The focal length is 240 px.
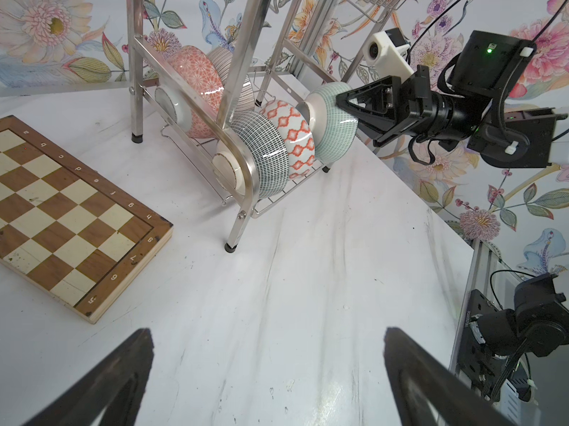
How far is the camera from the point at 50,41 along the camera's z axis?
345 mm

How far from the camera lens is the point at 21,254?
0.688ft

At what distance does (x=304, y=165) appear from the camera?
1.130 ft

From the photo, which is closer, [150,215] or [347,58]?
[150,215]

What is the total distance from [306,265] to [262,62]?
615mm

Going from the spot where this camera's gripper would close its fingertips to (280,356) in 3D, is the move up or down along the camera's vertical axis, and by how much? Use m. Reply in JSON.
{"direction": "down", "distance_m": 0.117}

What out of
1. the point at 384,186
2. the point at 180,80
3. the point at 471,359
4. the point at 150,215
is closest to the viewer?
the point at 180,80

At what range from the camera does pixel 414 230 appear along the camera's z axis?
1.908 feet

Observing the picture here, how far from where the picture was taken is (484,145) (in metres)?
0.33

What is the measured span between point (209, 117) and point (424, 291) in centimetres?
48.2

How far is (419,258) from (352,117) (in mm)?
348

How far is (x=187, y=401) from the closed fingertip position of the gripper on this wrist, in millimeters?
211

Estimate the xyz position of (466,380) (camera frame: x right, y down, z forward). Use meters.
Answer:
(0.286, 0.247, 0.406)

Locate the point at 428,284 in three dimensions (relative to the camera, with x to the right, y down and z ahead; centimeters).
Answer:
(28.3, 13.1, 50.0)

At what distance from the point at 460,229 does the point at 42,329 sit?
0.89 metres

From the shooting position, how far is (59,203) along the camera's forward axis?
0.810 ft

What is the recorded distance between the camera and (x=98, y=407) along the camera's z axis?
64mm

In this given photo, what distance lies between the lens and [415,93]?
30.0 cm

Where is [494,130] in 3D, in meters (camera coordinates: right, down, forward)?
(0.265, -0.099, 0.320)

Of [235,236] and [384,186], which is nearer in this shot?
[235,236]

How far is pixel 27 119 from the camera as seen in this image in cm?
30.9

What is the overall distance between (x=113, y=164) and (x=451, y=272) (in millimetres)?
680

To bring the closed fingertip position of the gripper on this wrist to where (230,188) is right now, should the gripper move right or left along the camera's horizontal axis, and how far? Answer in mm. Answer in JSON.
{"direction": "left", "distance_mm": 62}

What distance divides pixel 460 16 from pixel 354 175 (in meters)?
0.40

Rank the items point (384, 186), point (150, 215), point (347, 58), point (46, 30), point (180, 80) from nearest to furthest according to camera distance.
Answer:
point (180, 80) → point (150, 215) → point (46, 30) → point (384, 186) → point (347, 58)

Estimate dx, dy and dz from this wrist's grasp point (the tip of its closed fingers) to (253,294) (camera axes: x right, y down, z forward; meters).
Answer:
(-0.036, 0.054, 0.231)
